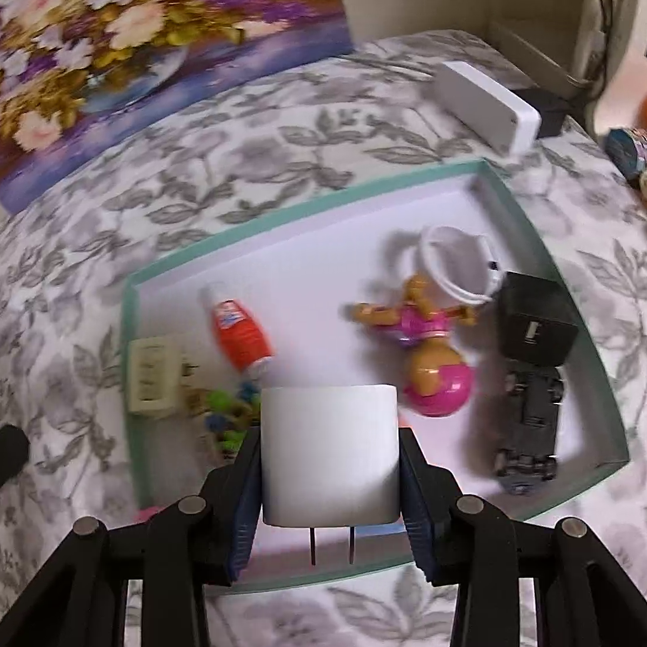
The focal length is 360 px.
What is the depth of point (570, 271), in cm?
21.4
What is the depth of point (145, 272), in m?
0.248
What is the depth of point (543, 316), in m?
0.161
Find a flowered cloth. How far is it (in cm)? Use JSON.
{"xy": [269, 135], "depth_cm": 31.0}
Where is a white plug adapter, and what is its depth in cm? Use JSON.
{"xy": [329, 456], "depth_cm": 9.5}
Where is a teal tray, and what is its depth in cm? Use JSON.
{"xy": [590, 353], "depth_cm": 17.3}
